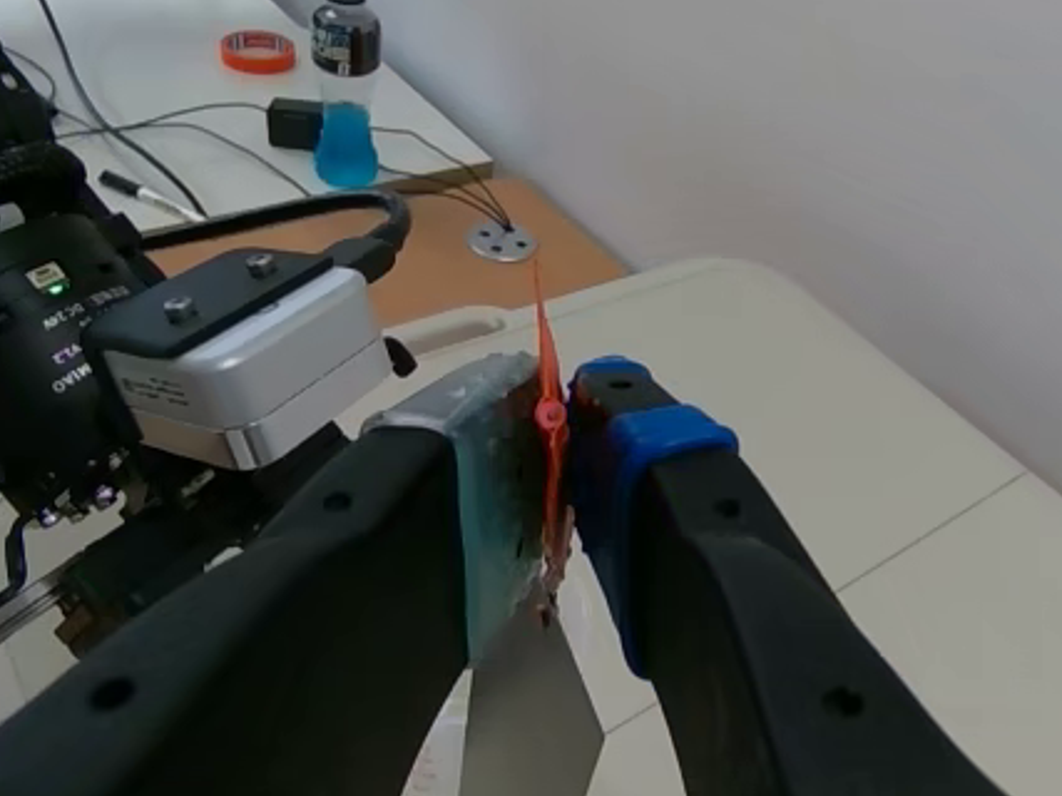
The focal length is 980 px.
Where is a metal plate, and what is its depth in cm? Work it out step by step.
Pixel: (496, 242)
Endpoints: (468, 237), (536, 247)
Size in pixels = sqrt((536 - 468)^2 + (247 - 237)^2) = 69 px
Physical size ≈ 7.7 cm
Distance = focal length * physical size / size in pixels = 980 * 7.7 / 69 = 109.4 cm
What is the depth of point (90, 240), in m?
0.255
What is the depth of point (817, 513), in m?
0.544
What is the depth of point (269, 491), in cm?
24.2
